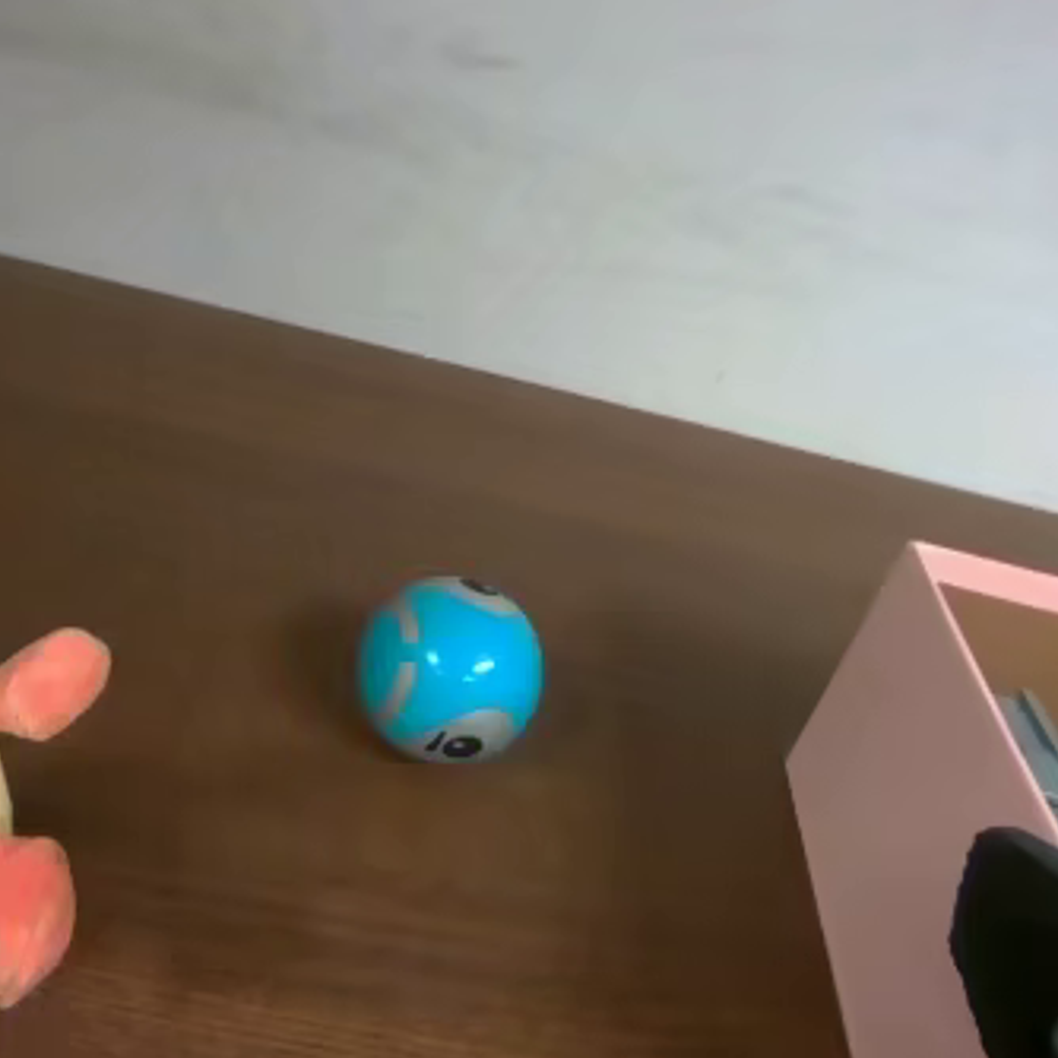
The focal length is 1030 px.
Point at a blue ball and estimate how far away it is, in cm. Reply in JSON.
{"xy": [451, 638], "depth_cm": 31.3}
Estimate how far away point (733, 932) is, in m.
0.313
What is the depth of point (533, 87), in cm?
54.1
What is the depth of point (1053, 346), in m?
0.600
